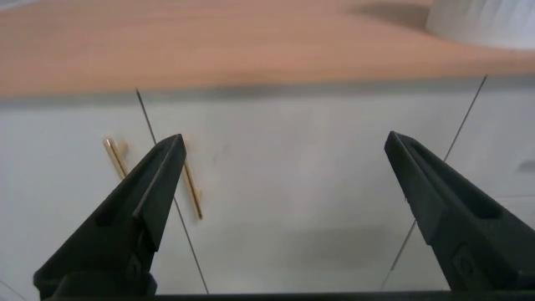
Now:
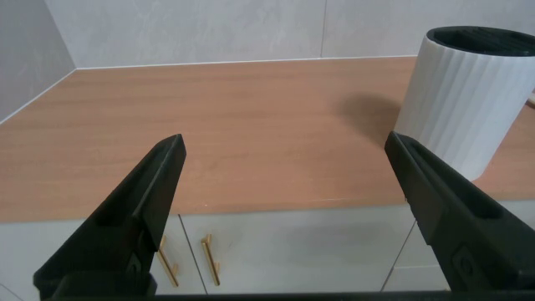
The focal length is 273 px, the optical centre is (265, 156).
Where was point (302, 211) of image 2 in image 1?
[315, 79]
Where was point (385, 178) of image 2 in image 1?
[427, 49]
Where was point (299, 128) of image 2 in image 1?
[307, 22]
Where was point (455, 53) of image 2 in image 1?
out of view
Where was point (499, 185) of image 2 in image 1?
out of view
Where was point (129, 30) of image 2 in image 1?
out of view
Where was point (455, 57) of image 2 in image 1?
out of view
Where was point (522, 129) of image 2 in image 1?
out of view
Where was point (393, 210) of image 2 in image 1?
[439, 89]
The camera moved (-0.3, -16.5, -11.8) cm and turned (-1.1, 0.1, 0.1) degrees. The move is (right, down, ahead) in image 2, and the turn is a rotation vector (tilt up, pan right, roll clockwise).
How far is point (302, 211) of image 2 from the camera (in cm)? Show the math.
Match in image 1: (315, 79)
Lens distortion: small
Without the rotation = (315, 79) rotated by (1.1, -0.1, -0.1) degrees = (315, 73)
Shift in y = 73 − 211 = -138 px
Pixels from centre = 73 − 156 = -83 px
Depth = (focal length × move down − pixels from centre × move ahead) / shift = (273 × (-16.5) − (-83) × (-11.8)) / (-138) = (-4504.5 − 979.4) / (-138) = -5483.9 / (-138) = 39.7 cm
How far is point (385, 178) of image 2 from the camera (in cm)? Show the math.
Match in image 1: (427, 49)
Lens distortion: small
Without the rotation = (427, 49) rotated by (1.1, -0.1, -0.1) degrees = (427, 43)
Shift in y = 43 − 178 = -135 px
Pixels from centre = 43 − 156 = -113 px
Depth = (focal length × move down − pixels from centre × move ahead) / shift = (273 × (-16.5) − (-113) × (-11.8)) / (-135) = (-4504.5 − 1333.4) / (-135) = -5837.9 / (-135) = 43.2 cm
